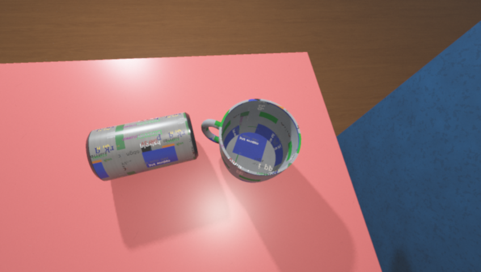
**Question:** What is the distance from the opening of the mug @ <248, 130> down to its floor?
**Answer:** 8 cm

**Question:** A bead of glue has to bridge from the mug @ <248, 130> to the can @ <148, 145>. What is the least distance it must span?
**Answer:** 1 cm

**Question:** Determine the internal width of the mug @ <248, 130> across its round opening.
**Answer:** 9 cm

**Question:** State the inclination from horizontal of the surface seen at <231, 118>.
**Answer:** 87 degrees

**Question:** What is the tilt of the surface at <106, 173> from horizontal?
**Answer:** 68 degrees

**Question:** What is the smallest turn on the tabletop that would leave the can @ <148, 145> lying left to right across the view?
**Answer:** 17 degrees

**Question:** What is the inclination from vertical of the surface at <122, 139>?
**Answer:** 90 degrees

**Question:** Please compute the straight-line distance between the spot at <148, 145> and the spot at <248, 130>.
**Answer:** 15 cm

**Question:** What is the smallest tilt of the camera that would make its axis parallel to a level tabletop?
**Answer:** 65 degrees

